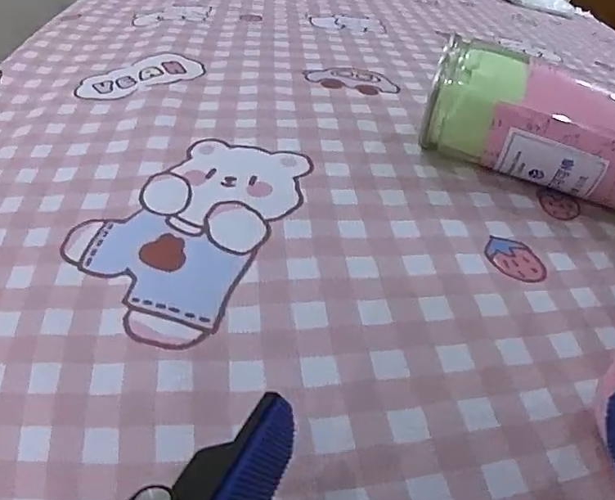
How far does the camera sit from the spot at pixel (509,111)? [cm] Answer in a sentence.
Relative to the camera, the spot at pixel (509,111) sits at a depth of 22.8 centimeters.
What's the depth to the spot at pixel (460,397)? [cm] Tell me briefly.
The spot at pixel (460,397) sits 15.6 centimeters from the camera.
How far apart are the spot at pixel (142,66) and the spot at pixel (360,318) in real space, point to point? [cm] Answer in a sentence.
The direct distance between the spot at pixel (142,66) and the spot at pixel (360,318) works out to 26.9 centimeters.
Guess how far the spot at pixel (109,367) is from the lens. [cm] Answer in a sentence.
The spot at pixel (109,367) has a depth from the camera of 15.7 centimeters.
